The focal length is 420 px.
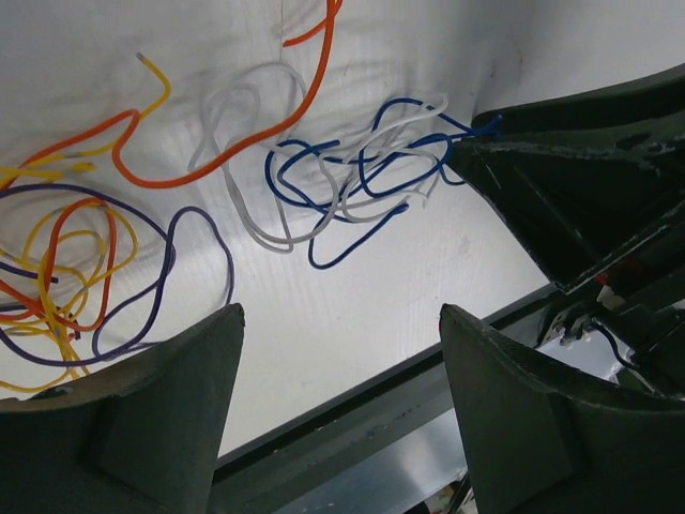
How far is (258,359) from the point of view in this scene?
0.25 metres

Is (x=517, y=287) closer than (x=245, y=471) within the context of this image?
No

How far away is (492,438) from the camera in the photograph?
0.321 ft

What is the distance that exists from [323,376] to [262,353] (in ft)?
0.23

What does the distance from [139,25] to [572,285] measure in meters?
0.18

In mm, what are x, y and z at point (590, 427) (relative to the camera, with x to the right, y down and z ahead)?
(35, 23, 59)

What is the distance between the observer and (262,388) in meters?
0.27

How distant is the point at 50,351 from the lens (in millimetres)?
173

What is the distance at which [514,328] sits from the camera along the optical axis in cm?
42.0

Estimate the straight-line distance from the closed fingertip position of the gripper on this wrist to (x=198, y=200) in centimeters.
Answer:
6.9

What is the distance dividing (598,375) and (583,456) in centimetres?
93.6

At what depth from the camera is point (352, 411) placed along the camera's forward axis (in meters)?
0.36

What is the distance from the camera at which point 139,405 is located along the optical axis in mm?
76

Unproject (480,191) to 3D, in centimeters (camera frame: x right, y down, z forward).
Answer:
(6.0, -3.3, 18.8)

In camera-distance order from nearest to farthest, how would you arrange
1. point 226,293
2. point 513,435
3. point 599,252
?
1. point 513,435
2. point 599,252
3. point 226,293

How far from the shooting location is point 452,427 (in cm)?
55.8

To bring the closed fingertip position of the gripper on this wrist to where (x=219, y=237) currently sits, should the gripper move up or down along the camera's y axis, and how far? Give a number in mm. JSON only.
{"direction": "up", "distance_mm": 28}

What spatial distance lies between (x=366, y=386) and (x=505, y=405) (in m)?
0.27

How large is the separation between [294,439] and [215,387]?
256 millimetres

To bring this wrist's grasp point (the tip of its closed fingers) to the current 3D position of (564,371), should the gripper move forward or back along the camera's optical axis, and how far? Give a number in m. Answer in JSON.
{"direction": "back", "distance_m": 0.063}

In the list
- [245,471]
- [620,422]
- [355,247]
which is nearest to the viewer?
[620,422]

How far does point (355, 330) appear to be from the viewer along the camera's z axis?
28.0 centimetres

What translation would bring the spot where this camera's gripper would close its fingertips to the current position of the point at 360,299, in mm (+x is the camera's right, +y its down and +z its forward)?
(11, 5, 109)

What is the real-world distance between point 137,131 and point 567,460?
0.467 feet

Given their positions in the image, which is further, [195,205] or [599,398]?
[195,205]

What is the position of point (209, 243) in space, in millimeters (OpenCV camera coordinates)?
(-57, -8, 176)

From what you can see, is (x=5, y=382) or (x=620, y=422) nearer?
(x=620, y=422)
